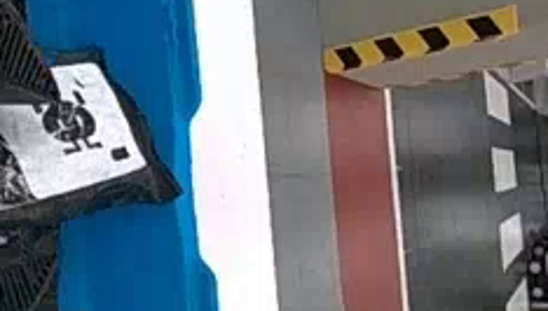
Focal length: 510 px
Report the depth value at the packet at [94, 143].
0.21 m
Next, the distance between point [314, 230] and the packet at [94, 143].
1.99 m
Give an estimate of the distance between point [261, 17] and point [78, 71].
1.81 m
